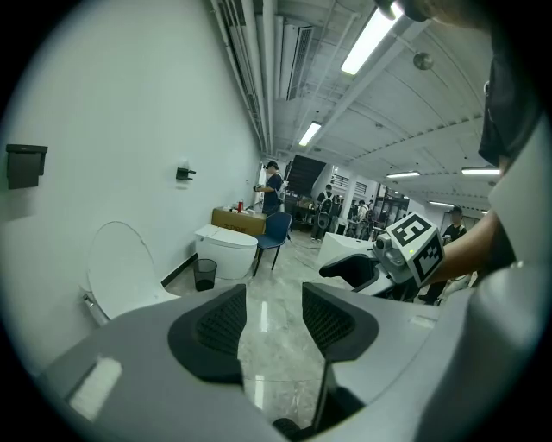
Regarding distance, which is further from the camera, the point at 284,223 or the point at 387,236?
the point at 284,223

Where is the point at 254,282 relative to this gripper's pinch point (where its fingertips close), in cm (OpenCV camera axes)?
(-26.6, 68.8, 132.3)

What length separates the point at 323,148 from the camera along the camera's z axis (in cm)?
366.9

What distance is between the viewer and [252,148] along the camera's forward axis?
3.282 metres

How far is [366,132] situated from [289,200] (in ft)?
9.871

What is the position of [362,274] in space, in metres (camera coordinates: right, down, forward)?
(0.165, 0.107, 0.214)

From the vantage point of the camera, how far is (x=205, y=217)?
167.1 centimetres

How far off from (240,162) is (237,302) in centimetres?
293.4

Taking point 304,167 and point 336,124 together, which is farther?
point 304,167

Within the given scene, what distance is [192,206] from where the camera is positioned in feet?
4.295

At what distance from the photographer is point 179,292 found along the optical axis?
0.962 meters

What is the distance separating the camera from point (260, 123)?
8.435ft

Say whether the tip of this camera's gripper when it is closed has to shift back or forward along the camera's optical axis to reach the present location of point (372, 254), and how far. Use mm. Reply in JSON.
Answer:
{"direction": "forward", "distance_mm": 93}

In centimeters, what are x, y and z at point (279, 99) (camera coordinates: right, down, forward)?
(5.8, -230.1, 197.4)

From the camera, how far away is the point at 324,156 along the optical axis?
4198 millimetres

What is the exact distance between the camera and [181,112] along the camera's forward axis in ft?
2.376

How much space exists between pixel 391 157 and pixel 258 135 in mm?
3812

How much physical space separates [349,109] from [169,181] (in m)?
2.929

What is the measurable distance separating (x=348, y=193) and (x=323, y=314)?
507.8 centimetres

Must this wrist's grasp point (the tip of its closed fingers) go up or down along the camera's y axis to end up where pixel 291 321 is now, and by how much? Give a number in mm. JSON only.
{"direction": "down", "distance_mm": 858}

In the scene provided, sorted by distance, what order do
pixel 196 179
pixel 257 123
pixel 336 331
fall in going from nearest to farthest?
pixel 336 331 < pixel 196 179 < pixel 257 123

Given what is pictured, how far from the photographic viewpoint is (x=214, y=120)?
4.008ft

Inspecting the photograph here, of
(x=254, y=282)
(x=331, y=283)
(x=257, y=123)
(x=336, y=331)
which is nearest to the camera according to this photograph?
(x=336, y=331)

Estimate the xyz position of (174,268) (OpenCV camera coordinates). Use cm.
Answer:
(-106.2, 51.3, 110.5)

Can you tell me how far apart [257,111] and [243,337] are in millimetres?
3327

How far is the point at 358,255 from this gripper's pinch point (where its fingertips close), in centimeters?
18.1

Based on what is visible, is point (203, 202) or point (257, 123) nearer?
point (203, 202)
